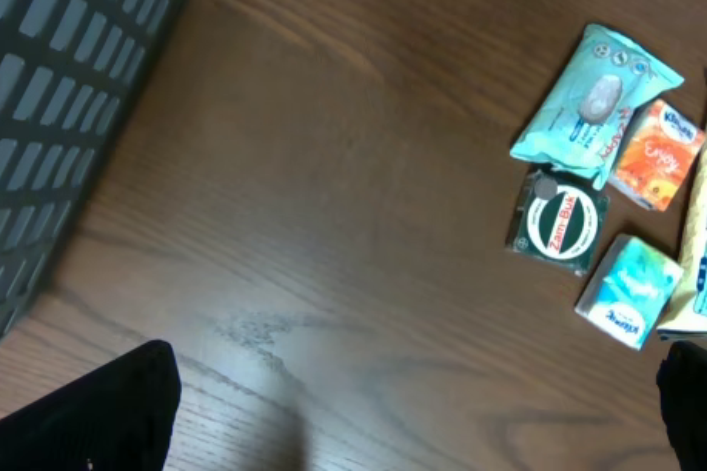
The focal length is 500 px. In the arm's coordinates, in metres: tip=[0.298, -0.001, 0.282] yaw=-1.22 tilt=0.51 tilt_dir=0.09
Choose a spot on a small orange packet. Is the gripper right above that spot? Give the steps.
Small orange packet: at (666, 140)
Going straight down, the gripper lands at: (358, 251)
Error right in the image ≈ 0.230 m
Error up in the image ≈ 0.088 m
Image right, in the arm's axes = (cos(yaw), sin(yaw)) = (cos(-1.22), sin(-1.22)) = (0.344, -0.939)
Image up, in the arm's axes = (-sin(yaw), cos(yaw)) = (0.939, 0.344)
Move = error right × image right + error up × image up = 0.230 × (0.344, -0.939) + 0.088 × (0.939, 0.344) = (0.162, -0.186) m
Goal = tip + move = (0.298, -0.001) + (0.162, -0.186) = (0.460, -0.187) m
Length of the move = √(0.162² + (-0.186)²) = 0.247 m
Lined up (within 0.02 m)? 0.247 ≥ 0.02, so no
